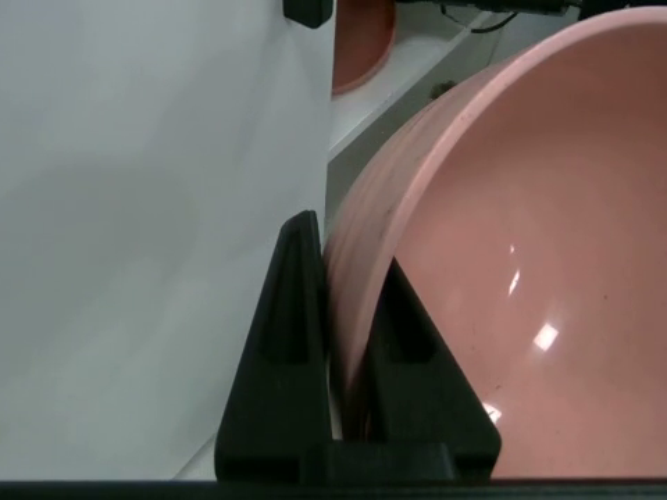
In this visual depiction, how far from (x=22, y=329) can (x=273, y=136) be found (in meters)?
0.170

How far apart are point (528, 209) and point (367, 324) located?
109 mm

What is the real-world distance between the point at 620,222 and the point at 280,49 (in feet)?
0.581

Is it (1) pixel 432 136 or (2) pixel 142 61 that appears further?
(2) pixel 142 61

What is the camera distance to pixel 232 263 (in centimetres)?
31.8

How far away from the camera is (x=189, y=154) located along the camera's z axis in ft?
0.723

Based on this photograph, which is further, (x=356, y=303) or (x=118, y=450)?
(x=118, y=450)

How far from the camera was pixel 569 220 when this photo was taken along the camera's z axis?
0.559ft

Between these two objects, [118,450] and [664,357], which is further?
[118,450]

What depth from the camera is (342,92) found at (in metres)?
0.433

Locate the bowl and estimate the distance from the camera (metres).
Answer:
[549,250], 0.175 metres

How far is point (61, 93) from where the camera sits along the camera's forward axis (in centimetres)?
15.0

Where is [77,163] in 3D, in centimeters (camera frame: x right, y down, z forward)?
(-10.1, -3.4, 16.9)

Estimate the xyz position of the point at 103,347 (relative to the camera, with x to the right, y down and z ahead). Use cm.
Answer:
(-13.0, 5.5, 24.2)

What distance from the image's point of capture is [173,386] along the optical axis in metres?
0.339

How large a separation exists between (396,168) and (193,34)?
0.443ft

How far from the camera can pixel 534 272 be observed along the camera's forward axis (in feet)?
0.581

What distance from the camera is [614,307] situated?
6.83 inches
